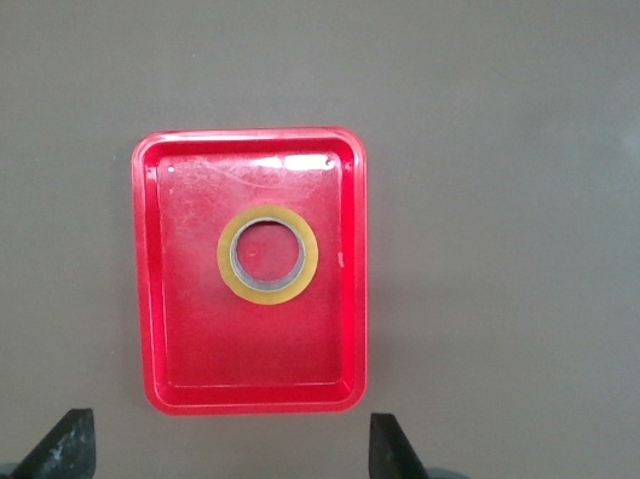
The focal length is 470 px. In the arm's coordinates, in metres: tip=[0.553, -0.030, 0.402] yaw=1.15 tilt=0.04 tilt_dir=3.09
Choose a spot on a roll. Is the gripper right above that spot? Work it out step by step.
Roll: at (269, 257)
Where the gripper would land: (259, 276)
Error right in the image: about 0.012 m
Error up in the image: about 0.023 m
Image right, in the arm's axes = (cos(yaw), sin(yaw)) = (cos(1.15), sin(1.15)) = (0.408, 0.913)
Image up, in the arm's axes = (-sin(yaw), cos(yaw)) = (-0.913, 0.408)
Move = error right * image right + error up * image up = 0.012 * (0.408, 0.913) + 0.023 * (-0.913, 0.408) = (-0.016, 0.020) m
Goal = tip + move = (0.553, -0.030) + (-0.016, 0.020) = (0.537, -0.010) m
Length of the move = sqrt((-0.016)^2 + 0.020^2) = 0.026 m
Lined up (within 0.02 m)? 0.026 >= 0.02, so no
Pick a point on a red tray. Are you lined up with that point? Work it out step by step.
Red tray: at (156, 373)
Where the gripper would land: (259, 276)
Error right in the image: about -0.126 m
Error up in the image: about -0.113 m
Image right, in the arm's axes = (cos(yaw), sin(yaw)) = (cos(1.15), sin(1.15)) = (0.408, 0.913)
Image up, in the arm's axes = (-sin(yaw), cos(yaw)) = (-0.913, 0.408)
Move = error right * image right + error up * image up = -0.126 * (0.408, 0.913) + (-0.113) * (-0.913, 0.408) = (0.052, -0.161) m
Goal = tip + move = (0.553, -0.030) + (0.052, -0.161) = (0.605, -0.191) m
Length of the move = sqrt(0.052^2 + (-0.161)^2) = 0.169 m
Lined up (within 0.02 m)? 0.169 >= 0.02, so no
